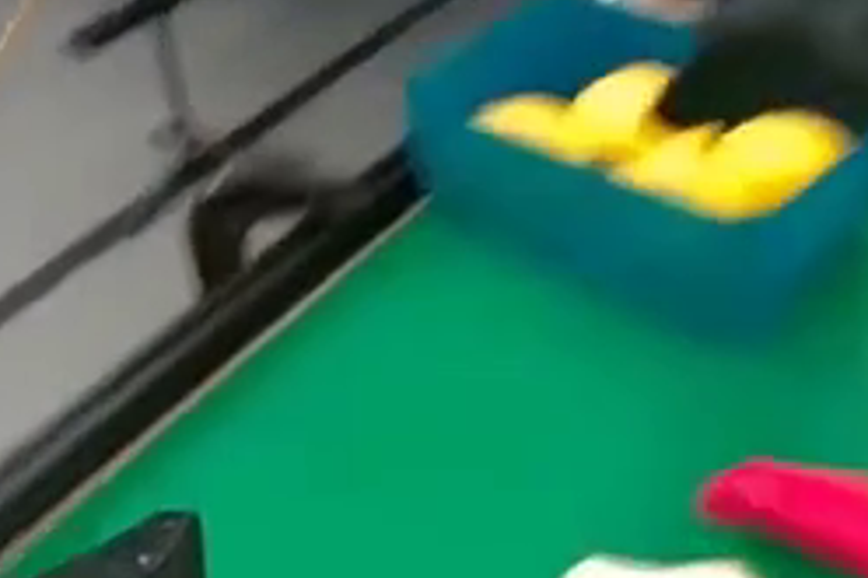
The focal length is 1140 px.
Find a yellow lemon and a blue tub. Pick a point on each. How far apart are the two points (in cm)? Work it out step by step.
Yellow lemon: at (526, 120), depth ≈ 48.7 cm
Blue tub: at (705, 271), depth ≈ 43.8 cm
Offset in the image plane ≈ 9.5 cm
Depth offset = 48.7 − 43.8 = 4.9 cm
Distance = √(offset in the image plane² + depth offset²) = √(9.5² + 4.9²) = 10.7 cm
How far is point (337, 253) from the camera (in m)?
0.501
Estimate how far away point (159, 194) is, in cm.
201.9
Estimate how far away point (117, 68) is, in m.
2.415
